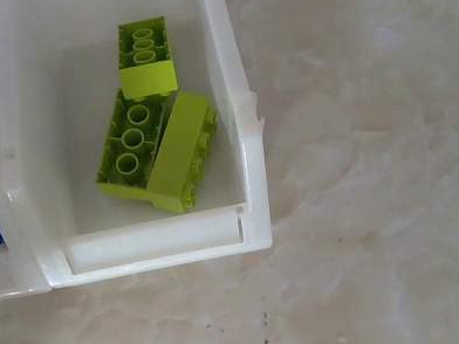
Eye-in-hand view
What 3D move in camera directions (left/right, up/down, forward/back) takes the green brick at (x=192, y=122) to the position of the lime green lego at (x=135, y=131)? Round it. left 3 centimeters, then down 0 centimeters, then forward 1 centimeter
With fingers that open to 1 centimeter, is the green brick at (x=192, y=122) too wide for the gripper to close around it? yes
